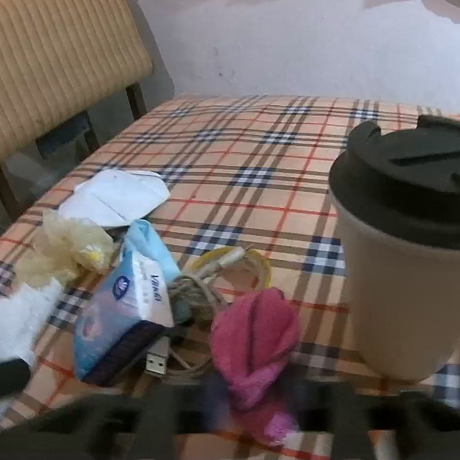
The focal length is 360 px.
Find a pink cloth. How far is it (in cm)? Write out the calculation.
Position in the image: (255, 334)
Opposite edges: (214, 362), (285, 366)
Size in the image = sqrt((285 - 214)^2 + (366 - 362)^2) = 71 px
Actual size: about 2.4 cm
Distance = focal length * actual size / size in the image = 360 * 2.4 / 71 = 12.2 cm
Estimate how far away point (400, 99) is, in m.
0.824
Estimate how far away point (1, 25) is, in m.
0.480
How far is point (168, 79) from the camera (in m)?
1.031
